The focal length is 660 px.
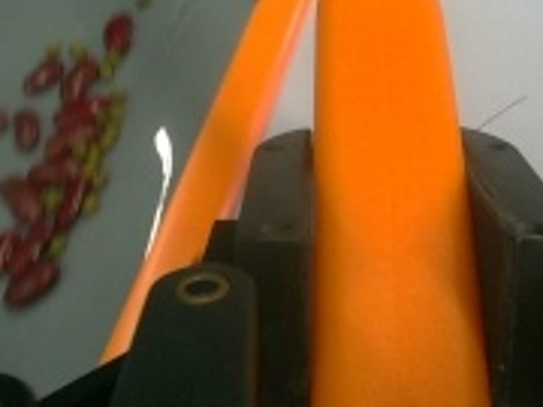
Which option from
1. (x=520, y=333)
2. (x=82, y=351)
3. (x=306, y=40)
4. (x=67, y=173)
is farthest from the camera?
(x=306, y=40)

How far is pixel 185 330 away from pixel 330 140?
0.129 feet

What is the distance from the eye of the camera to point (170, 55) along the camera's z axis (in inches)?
8.55

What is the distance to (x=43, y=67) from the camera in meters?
0.215

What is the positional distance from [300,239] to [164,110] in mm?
141

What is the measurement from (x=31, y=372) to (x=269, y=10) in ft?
0.424

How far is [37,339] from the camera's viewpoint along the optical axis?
17.7cm

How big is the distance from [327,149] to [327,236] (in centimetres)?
1.4

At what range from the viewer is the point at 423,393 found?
76 mm

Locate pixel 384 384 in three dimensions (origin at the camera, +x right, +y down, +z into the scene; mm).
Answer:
(13, 21, 78)

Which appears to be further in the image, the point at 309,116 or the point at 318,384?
the point at 309,116

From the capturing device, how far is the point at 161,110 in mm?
208

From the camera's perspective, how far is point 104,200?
0.194 m

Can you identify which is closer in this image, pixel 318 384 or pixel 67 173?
pixel 318 384

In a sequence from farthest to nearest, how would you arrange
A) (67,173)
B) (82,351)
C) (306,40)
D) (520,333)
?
(306,40)
(67,173)
(82,351)
(520,333)

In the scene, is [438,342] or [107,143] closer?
[438,342]

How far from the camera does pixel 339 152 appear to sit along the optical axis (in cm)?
9.3

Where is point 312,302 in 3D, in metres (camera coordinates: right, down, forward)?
(0.005, 0.012, 0.081)

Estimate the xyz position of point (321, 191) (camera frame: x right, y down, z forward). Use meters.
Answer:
(0.007, -0.002, 0.092)

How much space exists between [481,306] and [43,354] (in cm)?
12.8

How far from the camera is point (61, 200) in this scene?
19.5 centimetres

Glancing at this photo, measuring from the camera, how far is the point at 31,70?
0.215m
